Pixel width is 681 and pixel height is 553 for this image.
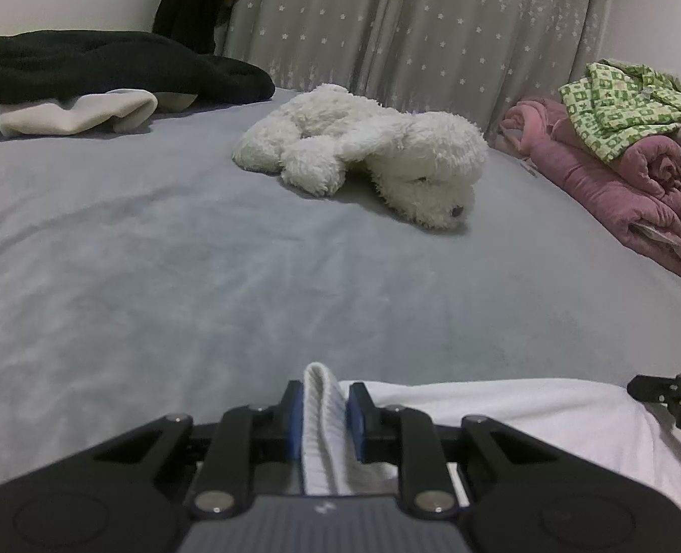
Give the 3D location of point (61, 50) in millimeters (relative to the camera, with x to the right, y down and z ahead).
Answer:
(-422, -363, 384)

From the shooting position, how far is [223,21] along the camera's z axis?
186.2 centimetres

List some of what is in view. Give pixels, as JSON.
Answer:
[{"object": "pinched white garment", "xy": [504, 416]}]

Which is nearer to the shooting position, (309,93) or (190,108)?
(309,93)

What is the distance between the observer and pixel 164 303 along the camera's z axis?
0.595 feet

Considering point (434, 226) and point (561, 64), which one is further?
point (561, 64)

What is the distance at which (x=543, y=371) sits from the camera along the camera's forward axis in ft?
0.715

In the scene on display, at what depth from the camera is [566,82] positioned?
1.793m

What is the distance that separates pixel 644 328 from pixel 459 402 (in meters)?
0.343

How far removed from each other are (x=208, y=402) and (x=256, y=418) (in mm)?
56

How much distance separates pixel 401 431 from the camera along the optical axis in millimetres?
90

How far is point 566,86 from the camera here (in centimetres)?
93.1

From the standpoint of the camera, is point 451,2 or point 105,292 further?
point 451,2

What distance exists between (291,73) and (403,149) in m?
1.985

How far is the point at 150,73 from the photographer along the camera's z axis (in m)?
0.502

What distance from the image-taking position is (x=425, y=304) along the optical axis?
9.70 inches

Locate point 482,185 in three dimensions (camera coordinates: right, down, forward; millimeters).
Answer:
(256, -167, 636)

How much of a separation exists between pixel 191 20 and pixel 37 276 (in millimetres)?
2226
